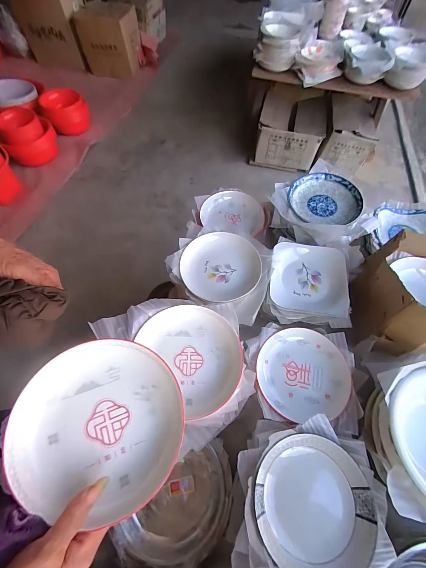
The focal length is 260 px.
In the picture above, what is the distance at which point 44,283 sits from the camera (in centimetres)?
33.3

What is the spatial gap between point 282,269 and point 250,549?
51.9 centimetres

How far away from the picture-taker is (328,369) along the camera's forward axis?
0.583 m

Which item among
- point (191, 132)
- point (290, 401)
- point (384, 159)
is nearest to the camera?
point (290, 401)

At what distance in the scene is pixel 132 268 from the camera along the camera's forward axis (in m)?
1.349

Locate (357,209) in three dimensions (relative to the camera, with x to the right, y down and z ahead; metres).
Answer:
(0.401, -0.206, 0.717)

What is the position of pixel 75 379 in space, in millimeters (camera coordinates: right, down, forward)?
(-191, 133, 361)

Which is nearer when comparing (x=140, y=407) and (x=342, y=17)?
(x=140, y=407)

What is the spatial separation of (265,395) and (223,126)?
224.2 centimetres

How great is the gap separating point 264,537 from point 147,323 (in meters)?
0.400

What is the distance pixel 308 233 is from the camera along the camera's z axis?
0.688 metres

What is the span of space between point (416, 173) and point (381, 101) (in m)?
0.551

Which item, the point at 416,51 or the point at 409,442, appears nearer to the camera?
the point at 409,442

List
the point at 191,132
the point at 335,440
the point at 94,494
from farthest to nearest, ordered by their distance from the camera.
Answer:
1. the point at 191,132
2. the point at 335,440
3. the point at 94,494

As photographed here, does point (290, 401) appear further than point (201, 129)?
No

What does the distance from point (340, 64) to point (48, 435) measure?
1837 millimetres

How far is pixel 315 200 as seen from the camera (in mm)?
772

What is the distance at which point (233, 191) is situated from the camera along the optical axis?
33.00 inches

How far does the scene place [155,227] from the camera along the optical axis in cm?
156.4

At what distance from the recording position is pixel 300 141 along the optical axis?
163.2 cm

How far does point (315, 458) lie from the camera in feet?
1.691

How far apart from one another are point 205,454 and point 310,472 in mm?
210

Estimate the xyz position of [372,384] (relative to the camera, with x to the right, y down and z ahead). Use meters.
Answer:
(0.351, 0.221, 0.570)
